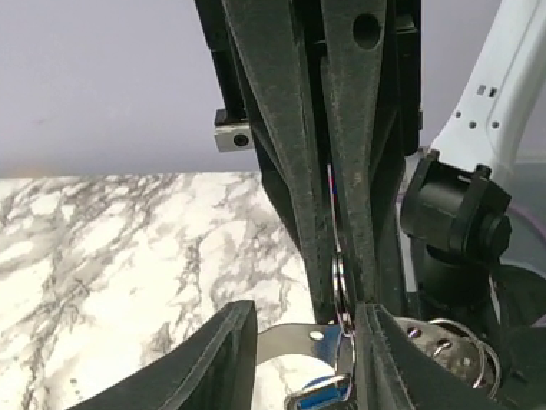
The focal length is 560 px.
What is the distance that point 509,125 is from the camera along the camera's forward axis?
440 mm

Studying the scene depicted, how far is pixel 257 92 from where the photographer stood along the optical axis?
16.2cm

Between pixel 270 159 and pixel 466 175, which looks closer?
pixel 270 159

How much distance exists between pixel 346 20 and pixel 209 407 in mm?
107

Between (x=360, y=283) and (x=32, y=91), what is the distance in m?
0.763

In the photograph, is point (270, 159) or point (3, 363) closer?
point (270, 159)

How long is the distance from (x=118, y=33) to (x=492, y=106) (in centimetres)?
50.0

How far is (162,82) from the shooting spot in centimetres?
77.7

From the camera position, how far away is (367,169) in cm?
15.8

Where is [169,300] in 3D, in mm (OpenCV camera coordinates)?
(-106, 99, 588)

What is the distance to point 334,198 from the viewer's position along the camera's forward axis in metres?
0.158

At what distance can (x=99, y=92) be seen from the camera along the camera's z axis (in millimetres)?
797

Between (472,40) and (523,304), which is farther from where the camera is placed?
(472,40)

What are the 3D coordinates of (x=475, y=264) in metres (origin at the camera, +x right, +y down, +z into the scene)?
(0.176, 0.052, 0.472)

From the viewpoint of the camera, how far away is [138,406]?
0.266ft

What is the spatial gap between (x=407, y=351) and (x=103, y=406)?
0.054m

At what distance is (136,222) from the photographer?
72.0cm
